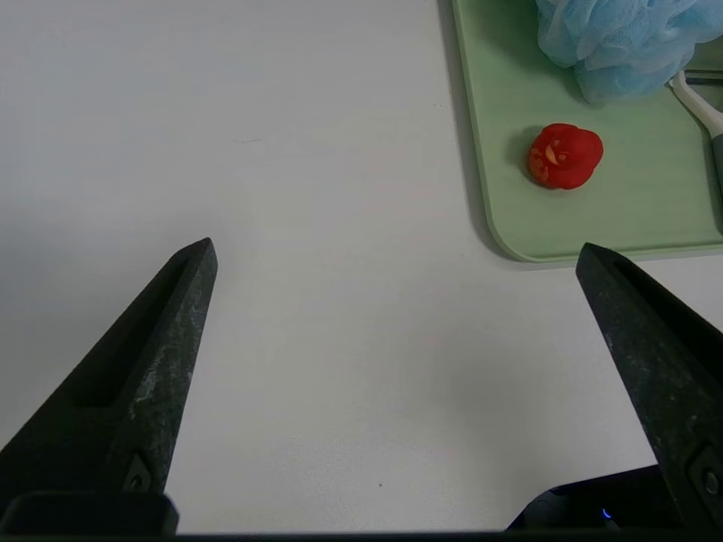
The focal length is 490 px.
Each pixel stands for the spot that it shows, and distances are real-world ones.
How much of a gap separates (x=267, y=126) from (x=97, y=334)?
0.516ft

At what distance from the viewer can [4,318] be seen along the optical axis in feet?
0.831

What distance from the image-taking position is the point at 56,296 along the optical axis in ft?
0.856

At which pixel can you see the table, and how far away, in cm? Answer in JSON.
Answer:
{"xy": [105, 150], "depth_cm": 28.1}

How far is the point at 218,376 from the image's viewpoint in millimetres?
272

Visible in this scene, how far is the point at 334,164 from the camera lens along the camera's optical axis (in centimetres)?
31.1

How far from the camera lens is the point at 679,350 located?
86 mm

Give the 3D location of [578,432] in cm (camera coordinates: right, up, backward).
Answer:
(14.2, -10.6, -31.5)

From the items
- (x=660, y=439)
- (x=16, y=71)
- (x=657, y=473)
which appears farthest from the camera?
(x=657, y=473)

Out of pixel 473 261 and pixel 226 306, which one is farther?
pixel 473 261

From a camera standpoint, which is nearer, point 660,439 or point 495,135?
point 660,439

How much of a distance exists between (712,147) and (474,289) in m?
0.241

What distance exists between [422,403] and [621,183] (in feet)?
0.725

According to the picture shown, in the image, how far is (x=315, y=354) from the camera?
287mm

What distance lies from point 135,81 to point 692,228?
401mm

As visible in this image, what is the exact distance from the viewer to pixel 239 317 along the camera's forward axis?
281 millimetres

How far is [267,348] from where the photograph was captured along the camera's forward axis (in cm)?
28.1

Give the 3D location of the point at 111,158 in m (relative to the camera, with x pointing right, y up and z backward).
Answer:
(-0.145, 0.065, -0.280)
